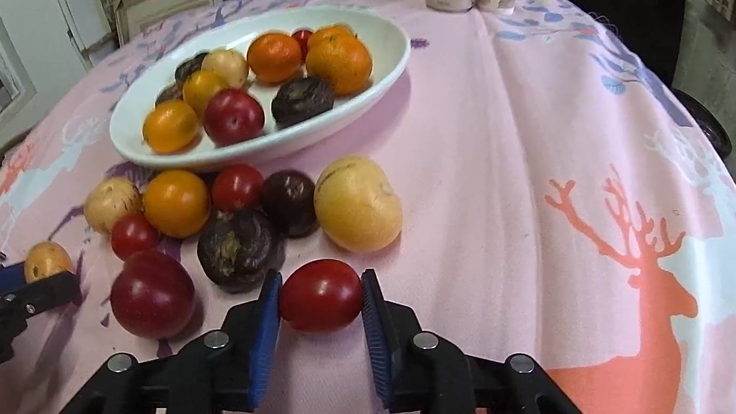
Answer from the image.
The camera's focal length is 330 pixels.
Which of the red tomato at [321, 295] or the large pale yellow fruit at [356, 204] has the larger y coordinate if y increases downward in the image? The red tomato.
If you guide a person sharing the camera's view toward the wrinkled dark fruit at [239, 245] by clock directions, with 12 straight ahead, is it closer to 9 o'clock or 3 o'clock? 9 o'clock.
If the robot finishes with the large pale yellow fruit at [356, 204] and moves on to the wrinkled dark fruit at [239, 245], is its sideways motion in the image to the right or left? Left.
